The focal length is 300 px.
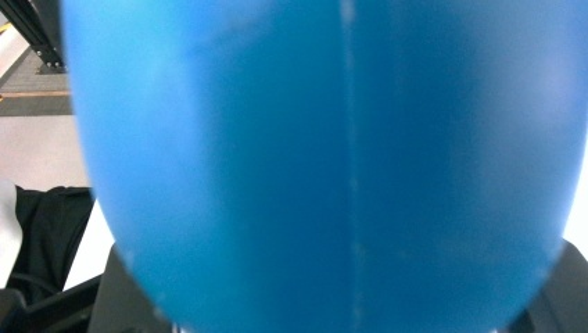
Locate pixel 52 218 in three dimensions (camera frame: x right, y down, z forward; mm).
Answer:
(-281, 61, 348)

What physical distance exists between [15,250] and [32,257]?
0.054 feet

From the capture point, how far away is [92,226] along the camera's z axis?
0.736ft

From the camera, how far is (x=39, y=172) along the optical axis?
1.04 metres

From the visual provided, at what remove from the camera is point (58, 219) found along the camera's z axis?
348mm

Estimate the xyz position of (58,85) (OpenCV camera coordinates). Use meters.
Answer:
(-1.021, -0.352, 1.302)

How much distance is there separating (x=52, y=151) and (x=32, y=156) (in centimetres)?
6.8

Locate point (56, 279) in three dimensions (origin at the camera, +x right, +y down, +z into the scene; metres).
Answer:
(-0.255, 0.122, 0.321)

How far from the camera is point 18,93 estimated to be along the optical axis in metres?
1.28

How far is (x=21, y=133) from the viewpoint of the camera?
115.8cm

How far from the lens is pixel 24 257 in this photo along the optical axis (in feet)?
1.07

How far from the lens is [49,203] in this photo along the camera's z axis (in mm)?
361

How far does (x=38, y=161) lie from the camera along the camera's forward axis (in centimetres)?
107.6

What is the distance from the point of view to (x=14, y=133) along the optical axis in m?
1.16
